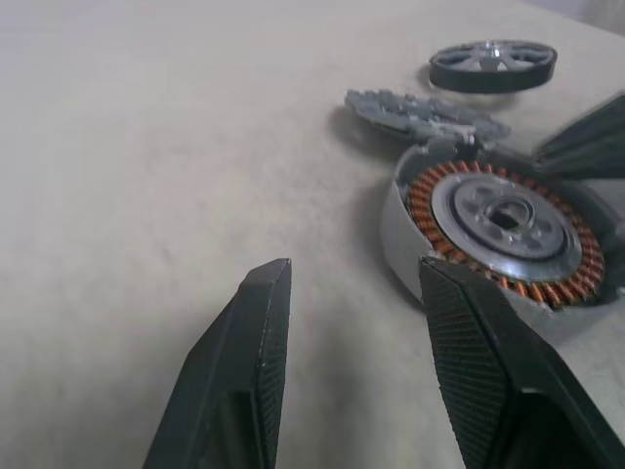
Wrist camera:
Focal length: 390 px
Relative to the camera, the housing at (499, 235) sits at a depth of 11 cm.
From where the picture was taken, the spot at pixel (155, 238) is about 12 cm away.
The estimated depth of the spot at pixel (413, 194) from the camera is 13 cm.
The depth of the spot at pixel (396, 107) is 18 cm.
